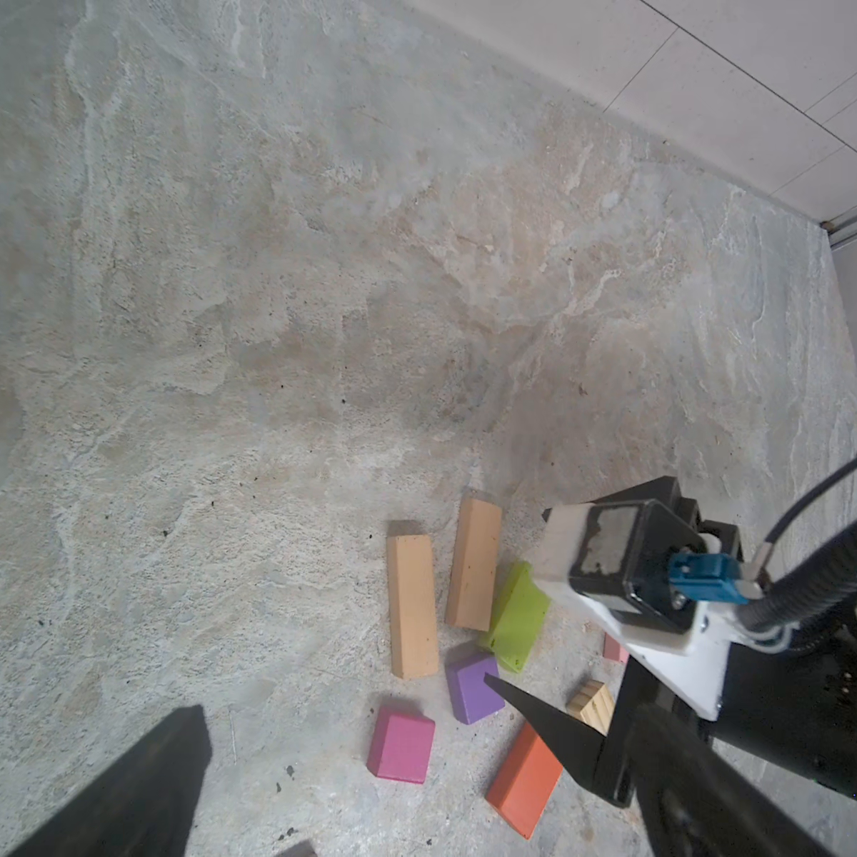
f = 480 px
Input: If a wipe transition reveals the image starting from the left edge, is the gripper revealed before or after the green block located at (521, 605)?
a: before
b: after
Output: a
Input: With y measured upward from the image's bottom edge, is the y of the magenta cube located at (402, 742) greater than the y of the green block located at (521, 605)?
a: no
b: yes
Output: a
